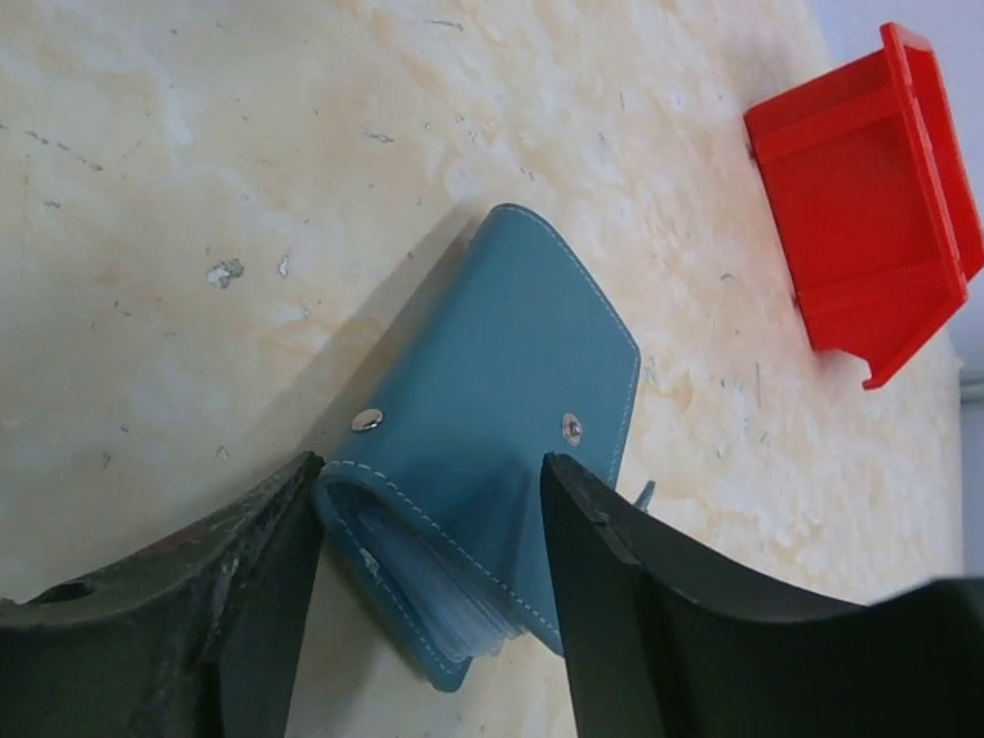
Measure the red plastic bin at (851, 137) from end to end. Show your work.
True span ≈ 15.2 cm
Edges: (834, 71), (917, 350)
Span in the image = sqrt((917 - 834)^2 + (350 - 71)^2) = 291 px
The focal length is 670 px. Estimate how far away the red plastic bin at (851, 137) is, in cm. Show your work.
Depth = focal length * true span / span in the image = 670 * 15.2 / 291 = 35.0 cm
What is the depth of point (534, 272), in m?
0.176
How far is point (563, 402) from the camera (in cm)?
16.8
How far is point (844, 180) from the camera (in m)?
0.351
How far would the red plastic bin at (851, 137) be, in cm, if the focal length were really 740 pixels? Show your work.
Depth = focal length * true span / span in the image = 740 * 15.2 / 291 = 38.7 cm
